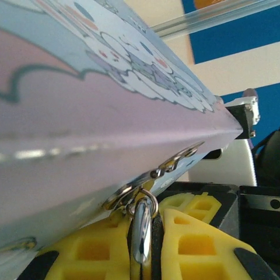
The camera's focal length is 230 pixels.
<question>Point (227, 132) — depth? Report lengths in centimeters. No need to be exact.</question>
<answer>About 12cm.</answer>
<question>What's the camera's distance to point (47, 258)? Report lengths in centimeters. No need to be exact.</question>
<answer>About 6cm.</answer>
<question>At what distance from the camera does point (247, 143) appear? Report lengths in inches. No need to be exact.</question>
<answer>About 6in.</answer>
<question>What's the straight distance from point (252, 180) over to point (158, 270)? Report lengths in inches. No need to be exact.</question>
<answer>About 5in.</answer>
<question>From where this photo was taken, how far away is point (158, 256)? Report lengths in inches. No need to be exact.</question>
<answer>About 3in.</answer>
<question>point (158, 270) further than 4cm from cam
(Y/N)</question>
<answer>Y.</answer>
